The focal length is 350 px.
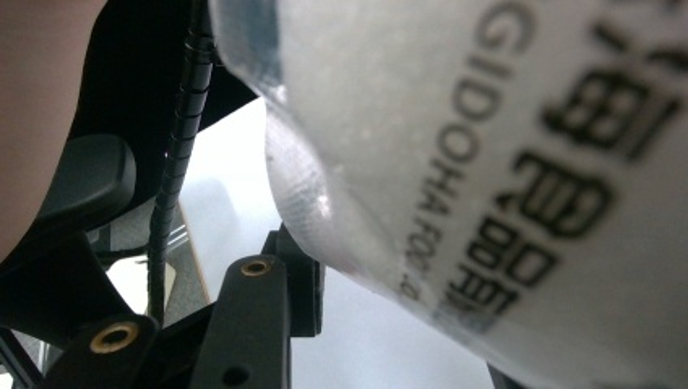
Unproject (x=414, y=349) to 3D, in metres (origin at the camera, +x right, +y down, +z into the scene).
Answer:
(0.039, 0.085, 0.193)

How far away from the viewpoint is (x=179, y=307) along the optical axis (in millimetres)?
1089

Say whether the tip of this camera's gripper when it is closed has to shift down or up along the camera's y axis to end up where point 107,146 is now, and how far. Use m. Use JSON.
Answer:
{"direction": "up", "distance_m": 0.041}

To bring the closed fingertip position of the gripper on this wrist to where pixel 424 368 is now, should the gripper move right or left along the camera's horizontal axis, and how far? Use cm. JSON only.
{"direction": "right", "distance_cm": 3.4}

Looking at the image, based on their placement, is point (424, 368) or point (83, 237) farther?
point (83, 237)

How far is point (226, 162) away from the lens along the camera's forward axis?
0.339 m

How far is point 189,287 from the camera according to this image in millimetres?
1119

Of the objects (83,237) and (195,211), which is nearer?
(83,237)

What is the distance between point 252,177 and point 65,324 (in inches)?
8.17

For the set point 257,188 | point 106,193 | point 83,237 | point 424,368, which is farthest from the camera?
point 257,188

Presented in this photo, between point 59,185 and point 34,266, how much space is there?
66mm

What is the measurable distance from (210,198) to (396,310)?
0.197 metres

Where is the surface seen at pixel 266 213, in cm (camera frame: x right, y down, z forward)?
(-6.2, 1.5, 28.5)

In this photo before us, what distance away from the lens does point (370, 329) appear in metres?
0.206

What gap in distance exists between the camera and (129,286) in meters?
1.053

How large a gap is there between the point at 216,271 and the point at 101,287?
0.113 metres

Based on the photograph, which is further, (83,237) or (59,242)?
(83,237)

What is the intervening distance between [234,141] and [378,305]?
8.97 inches

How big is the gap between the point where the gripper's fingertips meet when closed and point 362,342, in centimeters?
12.1

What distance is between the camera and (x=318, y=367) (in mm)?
202

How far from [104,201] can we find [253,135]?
0.527ft

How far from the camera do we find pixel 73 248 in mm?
251

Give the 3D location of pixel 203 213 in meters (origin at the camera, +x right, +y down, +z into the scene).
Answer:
(-0.122, 0.017, 0.308)

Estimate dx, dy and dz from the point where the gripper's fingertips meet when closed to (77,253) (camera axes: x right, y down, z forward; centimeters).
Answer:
(-20.3, 3.7, 14.3)

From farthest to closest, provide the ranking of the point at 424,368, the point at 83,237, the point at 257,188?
1. the point at 257,188
2. the point at 83,237
3. the point at 424,368

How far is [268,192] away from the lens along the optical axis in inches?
11.77

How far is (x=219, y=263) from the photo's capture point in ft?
0.882
